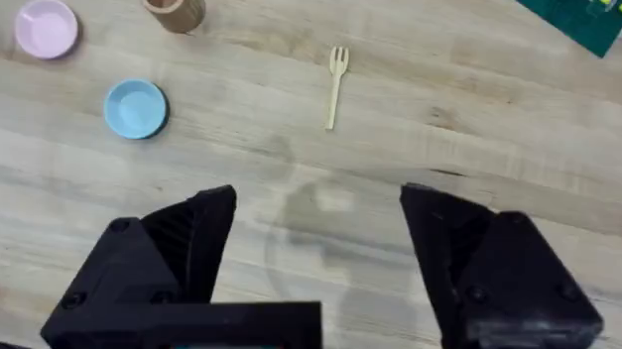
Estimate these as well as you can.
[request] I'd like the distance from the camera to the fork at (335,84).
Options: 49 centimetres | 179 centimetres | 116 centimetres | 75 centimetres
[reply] 49 centimetres
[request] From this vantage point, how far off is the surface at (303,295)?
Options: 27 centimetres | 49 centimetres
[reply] 49 centimetres
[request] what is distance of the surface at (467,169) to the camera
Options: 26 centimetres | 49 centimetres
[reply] 49 centimetres
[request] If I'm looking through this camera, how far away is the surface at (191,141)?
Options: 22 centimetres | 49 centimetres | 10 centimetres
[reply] 49 centimetres
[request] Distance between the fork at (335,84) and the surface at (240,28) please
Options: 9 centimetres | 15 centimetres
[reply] 15 centimetres
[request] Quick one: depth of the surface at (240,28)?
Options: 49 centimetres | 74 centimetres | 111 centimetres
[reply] 49 centimetres
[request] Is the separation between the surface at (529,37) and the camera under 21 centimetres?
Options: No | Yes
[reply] No
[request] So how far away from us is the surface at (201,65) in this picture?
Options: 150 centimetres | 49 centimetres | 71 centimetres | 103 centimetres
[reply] 49 centimetres
